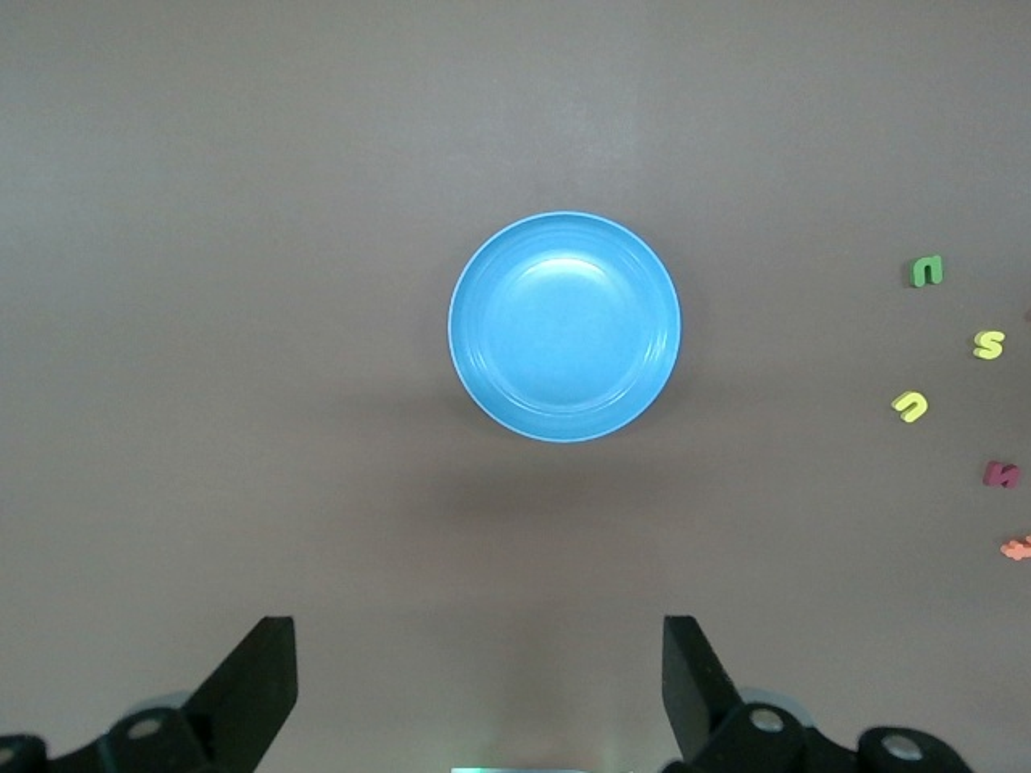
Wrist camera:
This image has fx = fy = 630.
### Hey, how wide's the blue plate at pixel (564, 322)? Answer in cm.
19.4 cm

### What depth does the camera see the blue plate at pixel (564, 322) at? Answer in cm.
55.0 cm

